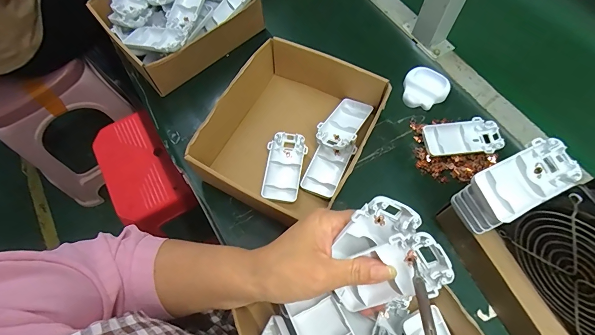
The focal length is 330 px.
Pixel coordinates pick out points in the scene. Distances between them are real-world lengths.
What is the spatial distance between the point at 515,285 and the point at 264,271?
25.3 cm

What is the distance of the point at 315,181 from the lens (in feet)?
1.372

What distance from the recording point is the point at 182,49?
17.37 inches

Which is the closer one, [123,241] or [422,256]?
[422,256]

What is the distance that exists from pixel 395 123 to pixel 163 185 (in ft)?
1.670

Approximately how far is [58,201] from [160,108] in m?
1.110

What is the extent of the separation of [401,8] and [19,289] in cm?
59.1

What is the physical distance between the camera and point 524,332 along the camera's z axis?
34.5cm

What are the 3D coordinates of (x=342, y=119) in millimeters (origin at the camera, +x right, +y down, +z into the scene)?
(61, -66, 453)

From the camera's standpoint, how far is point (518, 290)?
33.0 cm

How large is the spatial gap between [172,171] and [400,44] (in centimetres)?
52.5

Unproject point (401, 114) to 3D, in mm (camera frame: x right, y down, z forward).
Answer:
(149, -76, 477)

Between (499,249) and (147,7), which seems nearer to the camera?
(499,249)

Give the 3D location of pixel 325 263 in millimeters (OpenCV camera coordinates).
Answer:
(21, 74, 255)

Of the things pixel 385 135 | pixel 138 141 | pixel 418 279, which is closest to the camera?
pixel 418 279

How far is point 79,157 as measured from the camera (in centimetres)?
137.8

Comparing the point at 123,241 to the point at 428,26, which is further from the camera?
the point at 428,26

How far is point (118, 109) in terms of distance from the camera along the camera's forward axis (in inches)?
39.07

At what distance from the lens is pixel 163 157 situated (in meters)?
0.747

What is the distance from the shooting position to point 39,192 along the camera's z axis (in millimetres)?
1195

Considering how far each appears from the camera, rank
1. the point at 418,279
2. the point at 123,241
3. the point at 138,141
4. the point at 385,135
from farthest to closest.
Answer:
1. the point at 138,141
2. the point at 385,135
3. the point at 123,241
4. the point at 418,279

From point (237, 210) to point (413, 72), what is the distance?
316 mm

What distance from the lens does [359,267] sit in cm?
26.0
